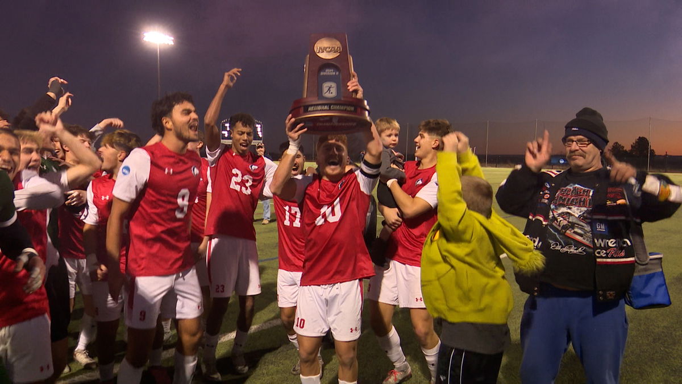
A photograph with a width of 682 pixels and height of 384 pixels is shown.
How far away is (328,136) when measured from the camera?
10.6 ft

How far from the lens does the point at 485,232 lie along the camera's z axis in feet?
8.39

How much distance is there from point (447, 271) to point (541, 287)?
2.76 ft

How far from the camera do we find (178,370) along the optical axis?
3.38m

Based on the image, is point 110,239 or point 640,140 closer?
point 110,239

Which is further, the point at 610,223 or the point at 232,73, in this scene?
the point at 232,73

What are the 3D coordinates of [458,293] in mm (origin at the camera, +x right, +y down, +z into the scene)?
(694, 598, 2559)

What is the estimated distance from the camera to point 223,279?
433 centimetres

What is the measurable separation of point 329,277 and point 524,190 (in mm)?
1593

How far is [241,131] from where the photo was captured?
180 inches

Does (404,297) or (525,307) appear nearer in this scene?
(525,307)

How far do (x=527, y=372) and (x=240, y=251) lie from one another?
2.84 meters

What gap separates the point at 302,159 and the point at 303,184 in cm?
124

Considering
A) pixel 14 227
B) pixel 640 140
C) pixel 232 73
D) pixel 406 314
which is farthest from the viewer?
pixel 640 140

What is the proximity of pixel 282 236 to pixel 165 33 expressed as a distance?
25.1m

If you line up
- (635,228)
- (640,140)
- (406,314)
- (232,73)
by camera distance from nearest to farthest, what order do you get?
(635,228)
(232,73)
(406,314)
(640,140)

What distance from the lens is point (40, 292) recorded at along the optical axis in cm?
266

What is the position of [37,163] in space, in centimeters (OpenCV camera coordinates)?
(-218, -20, 312)

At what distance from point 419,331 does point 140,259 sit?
240cm

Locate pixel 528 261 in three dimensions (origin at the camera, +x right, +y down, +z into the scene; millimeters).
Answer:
(1120, 418, 2590)

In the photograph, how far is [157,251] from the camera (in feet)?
10.6

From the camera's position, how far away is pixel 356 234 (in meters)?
3.28

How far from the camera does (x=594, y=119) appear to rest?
9.83 ft
